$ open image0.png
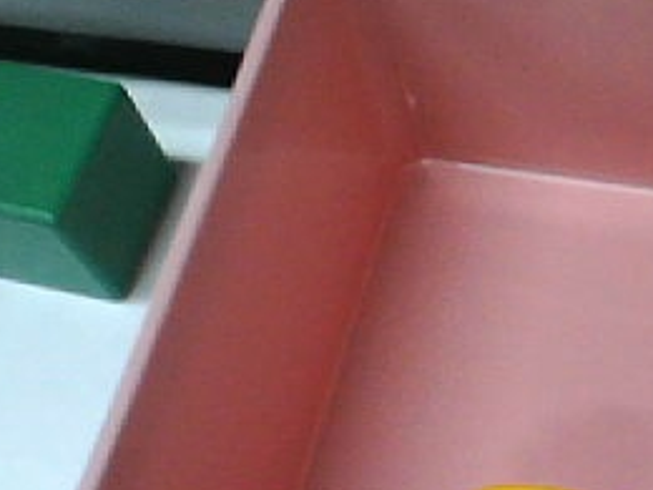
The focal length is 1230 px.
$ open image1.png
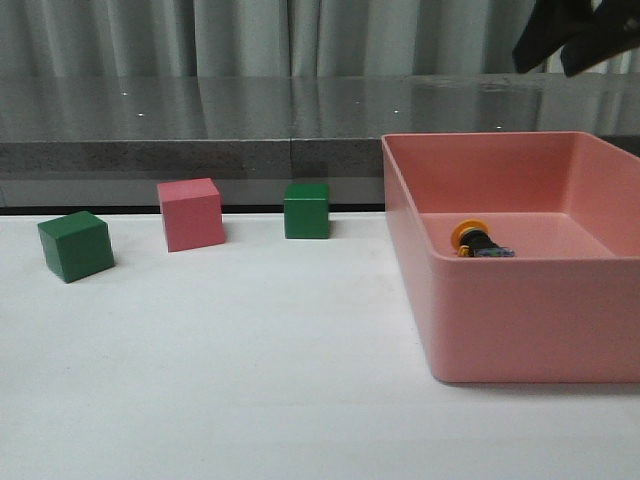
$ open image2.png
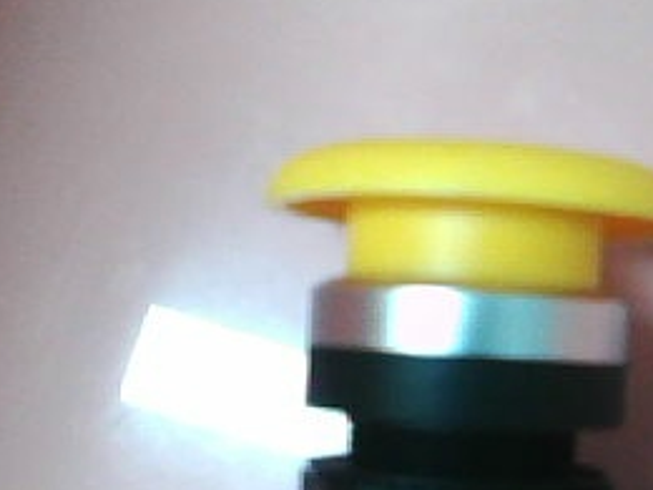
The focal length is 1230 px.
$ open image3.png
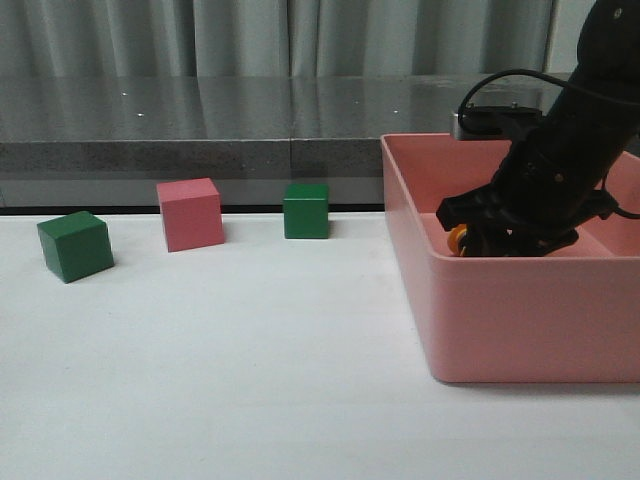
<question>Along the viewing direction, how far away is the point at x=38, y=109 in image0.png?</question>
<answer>The point at x=38, y=109 in image0.png has a depth from the camera of 0.366 meters.</answer>
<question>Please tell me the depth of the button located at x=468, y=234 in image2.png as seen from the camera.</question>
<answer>The z-distance from the camera to the button located at x=468, y=234 in image2.png is 0.100 meters.</answer>
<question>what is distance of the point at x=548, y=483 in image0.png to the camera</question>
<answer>The point at x=548, y=483 in image0.png appears at a camera distance of 0.326 meters.</answer>
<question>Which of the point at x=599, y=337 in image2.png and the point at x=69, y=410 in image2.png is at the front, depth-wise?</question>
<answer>Of the two, the point at x=599, y=337 in image2.png and the point at x=69, y=410 in image2.png, the one nearest the camera is the point at x=599, y=337 in image2.png.</answer>
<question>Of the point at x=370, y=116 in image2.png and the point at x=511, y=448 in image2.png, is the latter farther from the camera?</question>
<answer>No.</answer>
